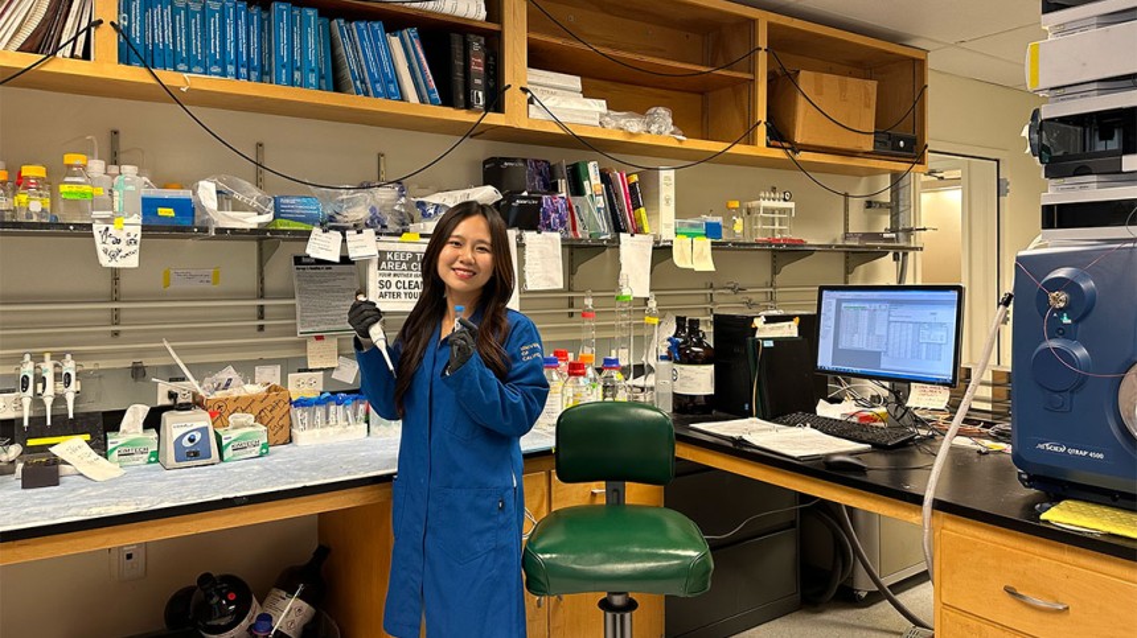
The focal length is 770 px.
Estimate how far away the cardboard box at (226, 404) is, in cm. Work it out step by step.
Opposite edges: (200, 407), (290, 393)
Physical size ≈ 25.7 cm
Size in the image = √((290 − 200)² + (407 − 393)²) = 91 px
Distance = focal length × physical size / size in the image = 770 × 25.7 / 91 = 217.5 cm
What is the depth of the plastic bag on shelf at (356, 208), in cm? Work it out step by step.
Opposite edges: (321, 213), (409, 206)
Physical size ≈ 27.4 cm
Size in the image = √((409 − 321)² + (213 − 206)²) = 88 px
Distance = focal length × physical size / size in the image = 770 × 27.4 / 88 = 239.8 cm
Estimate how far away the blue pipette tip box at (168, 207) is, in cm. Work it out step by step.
Opposite edges: (140, 207), (195, 207)
Physical size ≈ 14.2 cm
Size in the image = 195 − 140 = 55 px
Distance = focal length × physical size / size in the image = 770 × 14.2 / 55 = 198.8 cm
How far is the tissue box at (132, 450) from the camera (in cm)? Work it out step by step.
Opposite edges: (106, 447), (158, 447)
Physical size ≈ 13.5 cm
Size in the image = 158 − 106 = 52 px
Distance = focal length × physical size / size in the image = 770 × 13.5 / 52 = 199.9 cm
